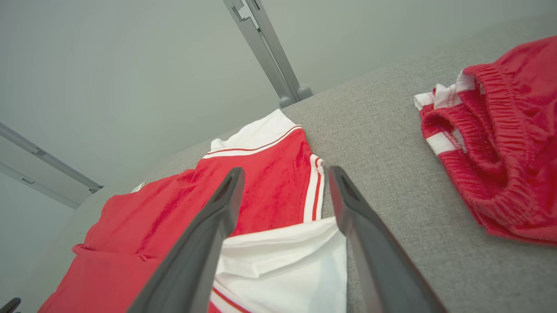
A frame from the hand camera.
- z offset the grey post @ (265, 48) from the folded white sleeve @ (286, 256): 35 cm
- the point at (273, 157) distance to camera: 24 cm
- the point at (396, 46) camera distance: 49 cm
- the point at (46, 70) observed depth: 53 cm
